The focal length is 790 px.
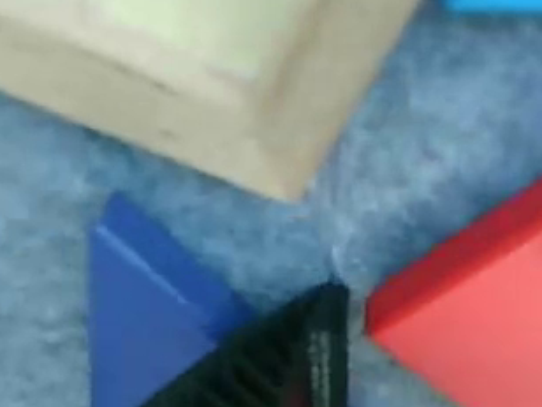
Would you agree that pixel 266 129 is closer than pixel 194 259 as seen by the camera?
Yes

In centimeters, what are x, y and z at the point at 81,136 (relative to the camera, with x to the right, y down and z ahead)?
(-2.3, -0.8, 10.1)

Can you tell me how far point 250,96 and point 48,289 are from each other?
4.9cm

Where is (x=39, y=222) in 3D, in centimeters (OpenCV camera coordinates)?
(-3.0, 0.2, 11.1)

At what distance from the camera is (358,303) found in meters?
0.114

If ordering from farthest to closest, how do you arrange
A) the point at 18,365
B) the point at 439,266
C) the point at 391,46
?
the point at 18,365, the point at 439,266, the point at 391,46

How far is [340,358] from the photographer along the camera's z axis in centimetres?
10.9

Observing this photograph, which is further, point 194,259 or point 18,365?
point 18,365

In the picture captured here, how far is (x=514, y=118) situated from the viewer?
0.091 m

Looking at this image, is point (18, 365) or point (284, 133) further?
point (18, 365)

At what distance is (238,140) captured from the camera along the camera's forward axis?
8.9 cm

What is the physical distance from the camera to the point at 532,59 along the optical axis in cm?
8.6

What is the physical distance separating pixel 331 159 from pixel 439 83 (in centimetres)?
1.7

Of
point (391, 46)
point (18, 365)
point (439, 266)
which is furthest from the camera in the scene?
point (18, 365)

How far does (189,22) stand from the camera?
3.42 inches

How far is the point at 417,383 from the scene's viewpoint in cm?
12.4

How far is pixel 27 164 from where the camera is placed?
105mm

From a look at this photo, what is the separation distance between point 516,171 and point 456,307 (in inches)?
0.73

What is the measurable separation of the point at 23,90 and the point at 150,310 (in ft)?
0.111

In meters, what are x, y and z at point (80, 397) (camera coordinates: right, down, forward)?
(-0.030, 0.031, 0.135)

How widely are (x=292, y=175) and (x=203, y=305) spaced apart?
26mm

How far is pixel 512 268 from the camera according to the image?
93 millimetres
